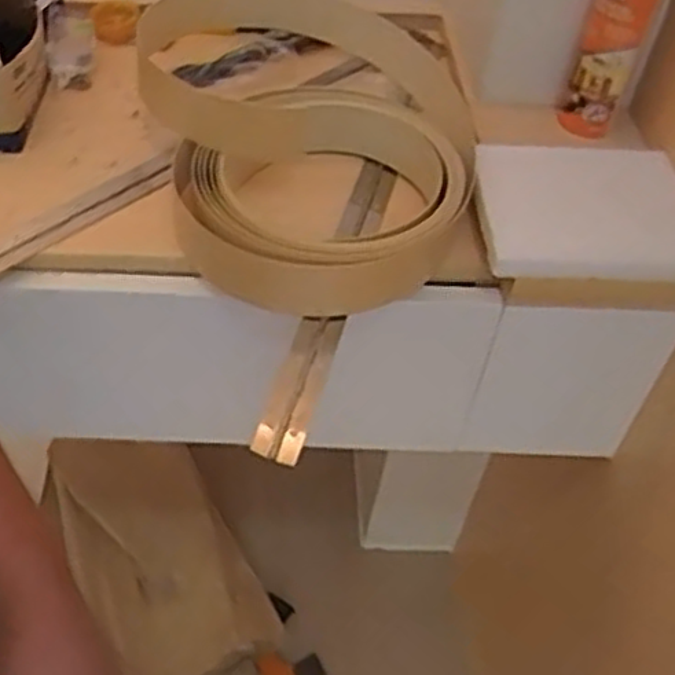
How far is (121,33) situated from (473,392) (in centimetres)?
49.1

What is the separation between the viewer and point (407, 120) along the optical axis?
28.61 inches

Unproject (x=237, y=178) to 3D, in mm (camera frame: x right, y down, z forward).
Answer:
(-87, -137, 744)

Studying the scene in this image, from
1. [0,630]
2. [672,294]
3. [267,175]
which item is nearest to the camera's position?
[0,630]

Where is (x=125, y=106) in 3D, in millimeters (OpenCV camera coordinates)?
(-195, -213, 786)

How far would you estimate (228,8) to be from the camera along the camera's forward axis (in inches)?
35.55

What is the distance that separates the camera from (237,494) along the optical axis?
1566 millimetres

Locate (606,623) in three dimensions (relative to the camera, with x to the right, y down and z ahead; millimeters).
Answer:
(374, 401, 1315)

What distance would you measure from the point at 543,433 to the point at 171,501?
27.71 inches

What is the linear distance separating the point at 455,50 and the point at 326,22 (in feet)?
0.433

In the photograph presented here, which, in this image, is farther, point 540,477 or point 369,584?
point 369,584

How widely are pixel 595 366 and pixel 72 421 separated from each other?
0.437m

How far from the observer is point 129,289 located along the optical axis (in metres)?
0.666

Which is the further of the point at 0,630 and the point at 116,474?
the point at 116,474

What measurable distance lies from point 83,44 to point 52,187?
0.581 ft

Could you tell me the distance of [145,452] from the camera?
4.480ft

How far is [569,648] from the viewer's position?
135.8cm

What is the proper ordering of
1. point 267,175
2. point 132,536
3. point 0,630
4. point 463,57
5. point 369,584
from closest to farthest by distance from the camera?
point 0,630
point 267,175
point 463,57
point 132,536
point 369,584

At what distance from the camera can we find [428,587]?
1458mm

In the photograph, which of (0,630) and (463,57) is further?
(463,57)

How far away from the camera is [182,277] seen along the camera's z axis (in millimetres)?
667

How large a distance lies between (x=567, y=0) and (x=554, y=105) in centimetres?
9.6

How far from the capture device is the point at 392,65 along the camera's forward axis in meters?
0.839
